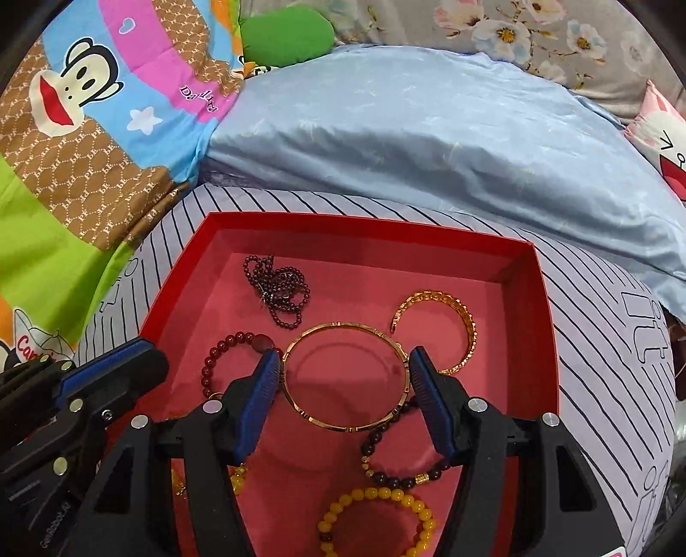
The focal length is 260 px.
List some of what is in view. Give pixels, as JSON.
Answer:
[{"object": "cartoon monkey blanket", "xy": [86, 127]}]

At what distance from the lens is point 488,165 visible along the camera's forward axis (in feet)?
0.803

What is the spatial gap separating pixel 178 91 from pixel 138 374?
1.709 ft

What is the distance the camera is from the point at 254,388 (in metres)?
0.087

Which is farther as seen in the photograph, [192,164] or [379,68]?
[379,68]

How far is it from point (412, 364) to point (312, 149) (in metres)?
0.292

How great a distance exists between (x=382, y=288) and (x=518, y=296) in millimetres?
97

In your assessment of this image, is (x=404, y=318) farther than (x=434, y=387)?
Yes

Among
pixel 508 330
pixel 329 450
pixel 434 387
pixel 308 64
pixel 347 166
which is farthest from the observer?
pixel 308 64

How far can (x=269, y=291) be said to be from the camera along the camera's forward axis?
0.184 meters

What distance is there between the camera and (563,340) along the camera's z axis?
0.147 metres

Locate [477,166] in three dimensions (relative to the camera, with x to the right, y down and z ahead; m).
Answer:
(0.151, -0.138, 0.252)

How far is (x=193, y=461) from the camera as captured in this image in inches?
1.96

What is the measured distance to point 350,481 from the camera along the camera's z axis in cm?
12.1

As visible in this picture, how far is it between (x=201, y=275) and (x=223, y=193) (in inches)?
5.80

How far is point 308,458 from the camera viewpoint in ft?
0.430

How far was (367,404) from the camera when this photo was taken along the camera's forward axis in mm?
146

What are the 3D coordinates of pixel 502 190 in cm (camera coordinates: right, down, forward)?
(18.7, -11.6, 25.9)
